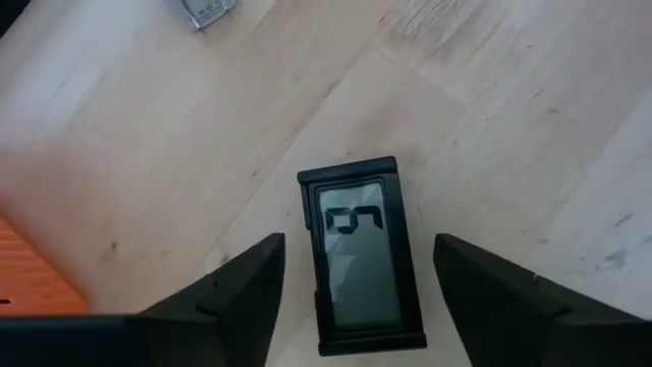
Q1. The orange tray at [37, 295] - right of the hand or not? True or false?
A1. false

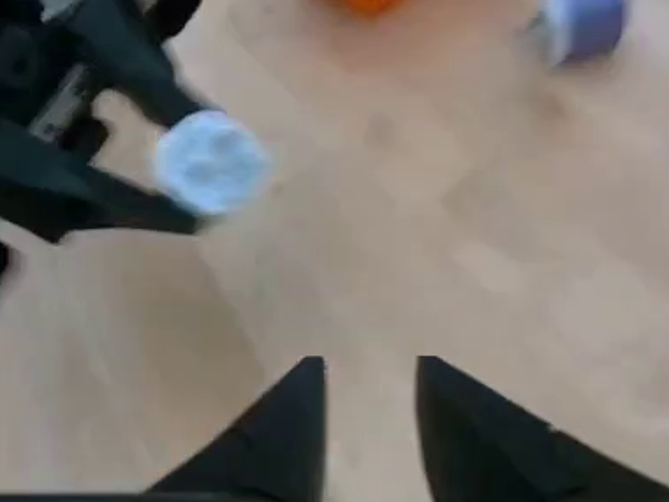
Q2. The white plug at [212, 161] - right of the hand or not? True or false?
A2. false

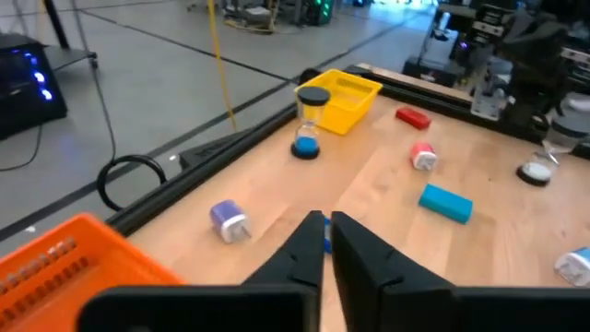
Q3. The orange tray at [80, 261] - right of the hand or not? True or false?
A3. false

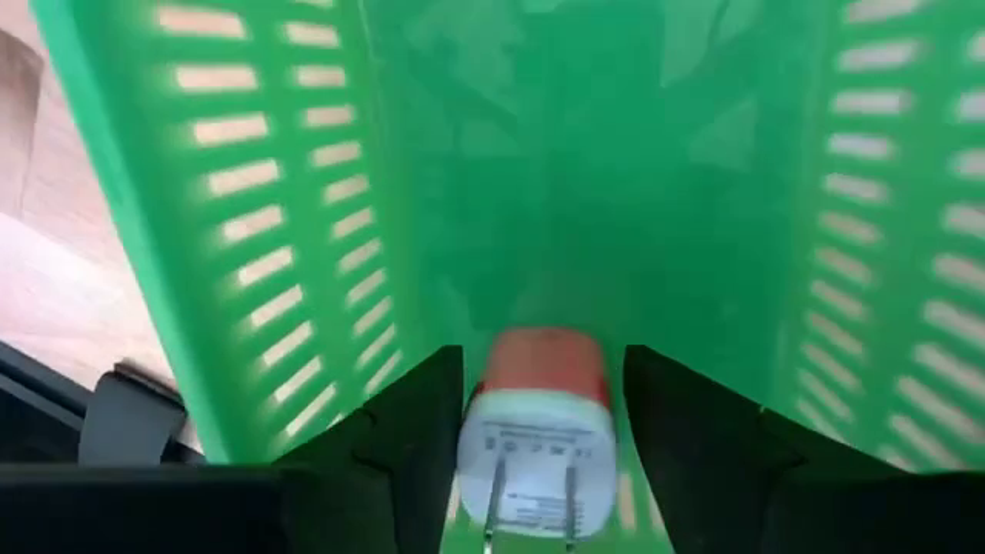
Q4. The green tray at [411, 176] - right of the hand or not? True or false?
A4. false

